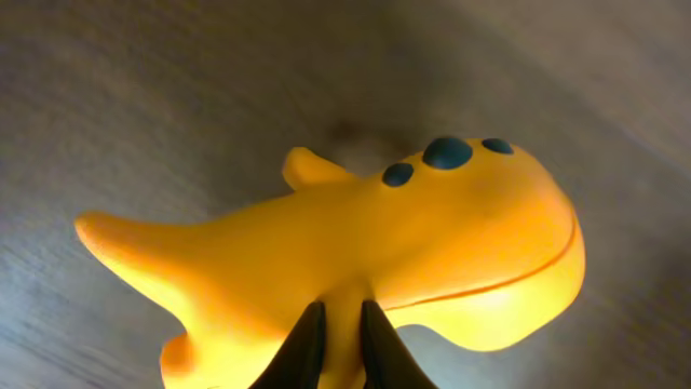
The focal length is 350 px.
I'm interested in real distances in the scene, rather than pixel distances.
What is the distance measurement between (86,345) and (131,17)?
0.168 m

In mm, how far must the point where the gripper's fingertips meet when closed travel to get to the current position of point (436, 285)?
30

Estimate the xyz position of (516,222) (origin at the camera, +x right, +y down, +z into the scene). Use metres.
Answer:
(0.052, 0.008, 0.107)

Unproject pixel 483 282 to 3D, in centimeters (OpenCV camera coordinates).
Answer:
(4.1, 2.6, 10.4)

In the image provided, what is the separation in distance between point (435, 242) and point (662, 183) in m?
0.180

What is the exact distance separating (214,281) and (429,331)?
133 mm

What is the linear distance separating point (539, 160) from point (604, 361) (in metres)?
0.130

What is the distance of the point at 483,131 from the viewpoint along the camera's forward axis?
187 millimetres

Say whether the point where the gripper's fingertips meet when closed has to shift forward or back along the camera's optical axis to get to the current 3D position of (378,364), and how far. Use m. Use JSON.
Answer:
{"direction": "back", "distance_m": 0.033}

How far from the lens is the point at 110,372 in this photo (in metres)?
0.184

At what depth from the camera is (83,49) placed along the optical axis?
167 mm

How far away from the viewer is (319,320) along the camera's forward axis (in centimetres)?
8.1

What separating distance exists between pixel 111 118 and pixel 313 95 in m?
0.100

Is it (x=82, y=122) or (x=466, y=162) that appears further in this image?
(x=82, y=122)

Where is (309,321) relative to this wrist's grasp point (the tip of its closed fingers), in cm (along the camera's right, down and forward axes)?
(-0.7, -0.5, -1.6)

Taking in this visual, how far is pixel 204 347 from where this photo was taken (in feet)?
0.364

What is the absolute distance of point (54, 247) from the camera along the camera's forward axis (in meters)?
0.175

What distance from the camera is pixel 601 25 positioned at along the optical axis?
185 mm

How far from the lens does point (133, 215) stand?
177mm

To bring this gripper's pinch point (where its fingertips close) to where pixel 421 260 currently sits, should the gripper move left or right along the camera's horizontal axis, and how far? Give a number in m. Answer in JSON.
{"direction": "right", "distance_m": 0.023}

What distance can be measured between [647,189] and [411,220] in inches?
6.90

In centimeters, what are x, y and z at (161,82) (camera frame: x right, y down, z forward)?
(-9.1, -5.5, 17.1)

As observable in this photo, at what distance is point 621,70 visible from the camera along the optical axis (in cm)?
18.9

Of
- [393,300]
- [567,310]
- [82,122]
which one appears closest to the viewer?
[393,300]

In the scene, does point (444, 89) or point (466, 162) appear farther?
point (444, 89)

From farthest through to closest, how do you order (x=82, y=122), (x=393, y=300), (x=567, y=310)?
(x=567, y=310) > (x=82, y=122) > (x=393, y=300)

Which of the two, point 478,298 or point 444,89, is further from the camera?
point 444,89
